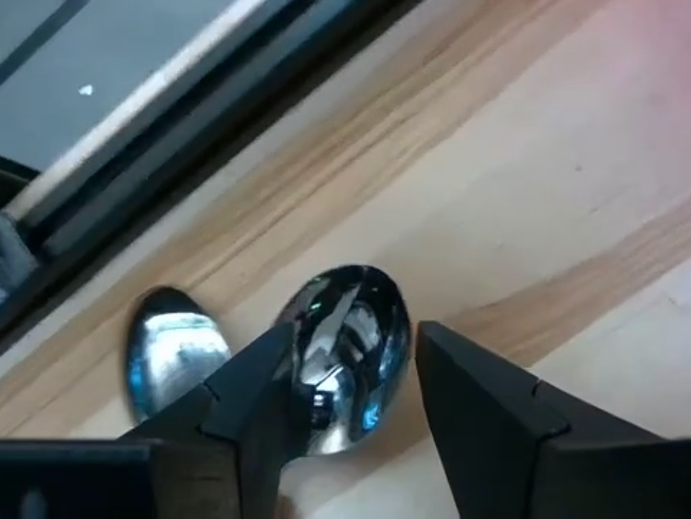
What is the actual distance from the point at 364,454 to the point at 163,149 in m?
0.096

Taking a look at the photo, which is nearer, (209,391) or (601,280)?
(209,391)

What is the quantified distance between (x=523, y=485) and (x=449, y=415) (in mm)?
23

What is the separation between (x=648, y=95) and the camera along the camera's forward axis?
4.49 inches

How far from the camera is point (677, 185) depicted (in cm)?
11.0

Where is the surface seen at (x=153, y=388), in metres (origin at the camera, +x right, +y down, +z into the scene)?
(-0.053, 0.036, 0.125)

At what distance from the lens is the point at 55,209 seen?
0.130 meters

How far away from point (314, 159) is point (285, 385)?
6.9 centimetres

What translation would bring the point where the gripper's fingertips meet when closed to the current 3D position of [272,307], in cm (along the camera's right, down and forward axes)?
(-2.4, -0.7, 1.8)

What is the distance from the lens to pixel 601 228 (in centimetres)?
11.2

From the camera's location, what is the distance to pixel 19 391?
0.143 meters

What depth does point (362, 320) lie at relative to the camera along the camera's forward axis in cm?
9.7

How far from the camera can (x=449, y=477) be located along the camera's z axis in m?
0.089

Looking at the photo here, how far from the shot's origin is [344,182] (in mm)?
129

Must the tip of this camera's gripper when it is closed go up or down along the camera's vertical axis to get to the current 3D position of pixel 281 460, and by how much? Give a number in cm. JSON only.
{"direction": "down", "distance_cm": 1.8}

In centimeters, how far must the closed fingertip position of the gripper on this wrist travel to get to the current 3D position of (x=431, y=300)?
2.2

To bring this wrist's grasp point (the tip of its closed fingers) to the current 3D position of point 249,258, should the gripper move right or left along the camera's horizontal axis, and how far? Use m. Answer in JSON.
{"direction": "left", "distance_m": 0.031}

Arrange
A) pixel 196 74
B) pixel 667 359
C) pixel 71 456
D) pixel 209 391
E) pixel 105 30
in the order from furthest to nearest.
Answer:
pixel 105 30, pixel 196 74, pixel 667 359, pixel 209 391, pixel 71 456

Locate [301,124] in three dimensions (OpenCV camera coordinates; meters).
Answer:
(-0.013, -0.039, 0.135)

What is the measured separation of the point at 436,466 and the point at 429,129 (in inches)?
3.34

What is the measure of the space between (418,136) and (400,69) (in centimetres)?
2.0

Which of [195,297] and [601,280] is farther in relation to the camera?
[195,297]

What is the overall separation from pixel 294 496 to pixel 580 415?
8.0cm

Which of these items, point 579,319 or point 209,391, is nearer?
point 209,391

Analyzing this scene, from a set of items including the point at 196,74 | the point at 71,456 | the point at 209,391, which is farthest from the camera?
the point at 196,74

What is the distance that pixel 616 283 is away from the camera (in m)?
0.109

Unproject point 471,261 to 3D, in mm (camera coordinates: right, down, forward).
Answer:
(31, 1, 117)
